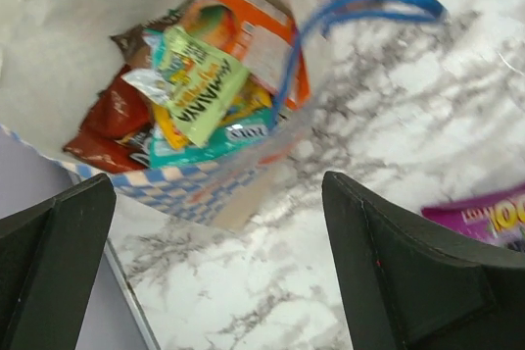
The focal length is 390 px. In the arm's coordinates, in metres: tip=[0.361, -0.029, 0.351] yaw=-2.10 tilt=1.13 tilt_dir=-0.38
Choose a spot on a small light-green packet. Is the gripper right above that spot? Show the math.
Small light-green packet: at (205, 93)
Spot straight below the gripper: (311, 209)
Error right in the picture ≈ -0.077 m
Error up in the picture ≈ 0.104 m
Picture right, in the arm's axes = (cos(yaw), sin(yaw)) = (cos(-2.10), sin(-2.10)) = (-0.505, -0.863)
Picture up, in the arm's axes = (-sin(yaw), cos(yaw)) = (0.863, -0.505)
Move = error right × picture right + error up × picture up = -0.077 × (-0.505, -0.863) + 0.104 × (0.863, -0.505) = (0.129, 0.014) m
New position = tip + move = (0.361, -0.029) + (0.129, 0.014) = (0.490, -0.015) m
Length of the move = √(0.129² + 0.014²) = 0.130 m
Lined up (within 0.02 m)? 0.130 ≥ 0.02, so no
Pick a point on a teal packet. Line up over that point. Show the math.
Teal packet: at (248, 130)
Spot straight below the gripper: (311, 209)
Error right in the picture ≈ -0.050 m
Error up in the picture ≈ 0.078 m
Picture right, in the arm's axes = (cos(yaw), sin(yaw)) = (cos(-2.10), sin(-2.10)) = (-0.505, -0.863)
Picture up, in the arm's axes = (-sin(yaw), cos(yaw)) = (0.863, -0.505)
Move = error right × picture right + error up × picture up = -0.050 × (-0.505, -0.863) + 0.078 × (0.863, -0.505) = (0.093, 0.004) m
New position = tip + move = (0.361, -0.029) + (0.093, 0.004) = (0.454, -0.025) m
Length of the move = √(0.093² + 0.004²) = 0.093 m
Lined up already (within 0.02 m)? 0.093 ≥ 0.02, so no
